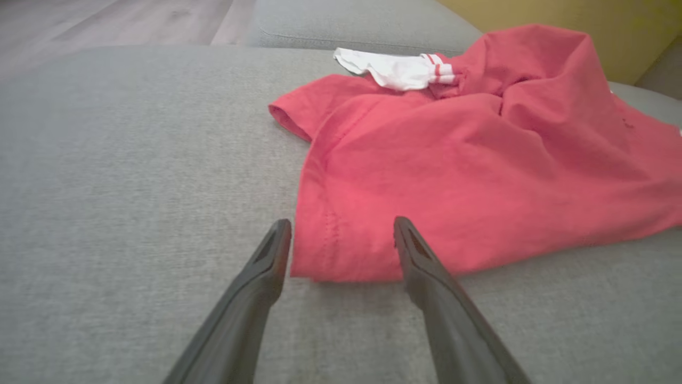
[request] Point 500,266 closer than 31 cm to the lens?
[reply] yes
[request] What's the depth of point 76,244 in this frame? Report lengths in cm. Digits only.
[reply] 11.7
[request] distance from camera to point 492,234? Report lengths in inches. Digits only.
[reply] 4.7
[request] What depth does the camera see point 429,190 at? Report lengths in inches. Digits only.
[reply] 5.6
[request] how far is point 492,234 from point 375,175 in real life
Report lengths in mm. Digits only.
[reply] 66
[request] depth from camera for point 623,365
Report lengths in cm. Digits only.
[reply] 11.2
